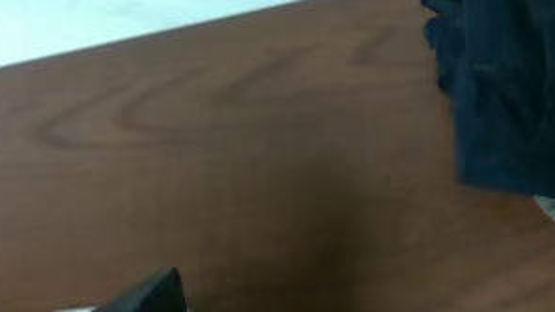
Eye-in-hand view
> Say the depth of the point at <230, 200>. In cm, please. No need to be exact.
That's 54 centimeters.
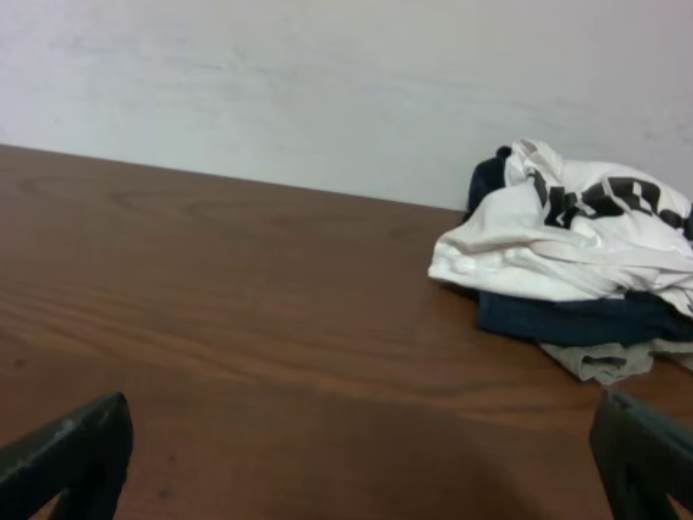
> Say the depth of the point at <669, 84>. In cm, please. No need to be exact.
That's 51 centimeters.
